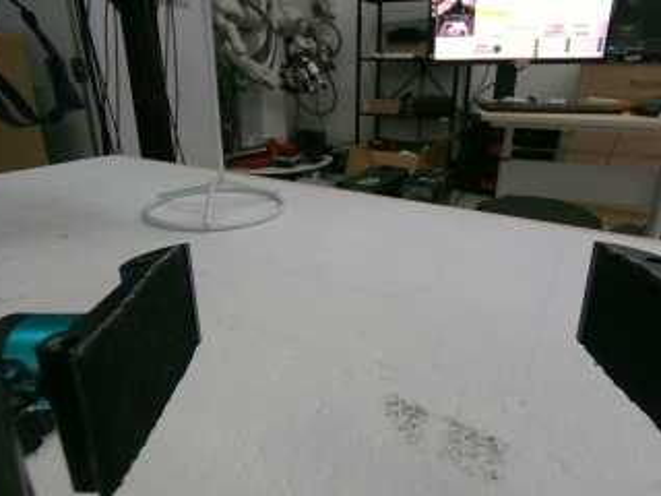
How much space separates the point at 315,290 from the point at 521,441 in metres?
0.15

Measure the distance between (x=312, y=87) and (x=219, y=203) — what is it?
2.77m

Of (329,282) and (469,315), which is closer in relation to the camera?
(469,315)

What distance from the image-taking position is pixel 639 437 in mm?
175

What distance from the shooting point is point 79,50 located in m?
2.00

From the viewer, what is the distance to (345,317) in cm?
26.2

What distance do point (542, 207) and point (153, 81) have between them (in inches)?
46.75

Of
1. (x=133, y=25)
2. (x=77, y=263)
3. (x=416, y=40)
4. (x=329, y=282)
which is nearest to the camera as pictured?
(x=329, y=282)

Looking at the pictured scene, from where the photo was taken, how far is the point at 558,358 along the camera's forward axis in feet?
0.73

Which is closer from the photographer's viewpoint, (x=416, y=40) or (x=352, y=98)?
(x=416, y=40)

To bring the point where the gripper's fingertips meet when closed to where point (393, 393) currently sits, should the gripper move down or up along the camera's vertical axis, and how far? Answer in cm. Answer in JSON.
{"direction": "down", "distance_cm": 5.9}

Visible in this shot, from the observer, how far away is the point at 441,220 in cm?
42.0

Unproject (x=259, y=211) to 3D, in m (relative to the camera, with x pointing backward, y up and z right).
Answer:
(-0.450, 0.036, -0.071)

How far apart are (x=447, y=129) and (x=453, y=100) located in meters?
0.24

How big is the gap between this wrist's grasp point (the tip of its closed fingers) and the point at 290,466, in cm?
9.4

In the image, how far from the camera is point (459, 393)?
0.20 metres

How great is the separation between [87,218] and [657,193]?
1889 millimetres

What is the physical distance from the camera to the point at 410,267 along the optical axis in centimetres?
32.4

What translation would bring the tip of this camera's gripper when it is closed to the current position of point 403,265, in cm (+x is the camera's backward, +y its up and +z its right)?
(-21.7, -0.7, 4.3)

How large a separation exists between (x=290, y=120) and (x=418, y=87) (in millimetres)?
1021

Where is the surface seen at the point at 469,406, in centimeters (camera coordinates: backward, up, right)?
(-19.3, -6.8, 6.0)

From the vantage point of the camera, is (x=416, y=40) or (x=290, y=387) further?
(x=416, y=40)

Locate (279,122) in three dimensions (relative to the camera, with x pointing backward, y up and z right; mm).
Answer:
(-3361, 934, -375)

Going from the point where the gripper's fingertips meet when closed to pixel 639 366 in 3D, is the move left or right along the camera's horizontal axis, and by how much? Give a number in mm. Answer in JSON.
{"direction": "right", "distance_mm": 44}

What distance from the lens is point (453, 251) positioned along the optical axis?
353 millimetres

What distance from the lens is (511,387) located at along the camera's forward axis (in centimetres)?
20.3

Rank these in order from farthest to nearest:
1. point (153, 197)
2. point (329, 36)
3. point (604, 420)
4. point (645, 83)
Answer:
1. point (329, 36)
2. point (645, 83)
3. point (153, 197)
4. point (604, 420)
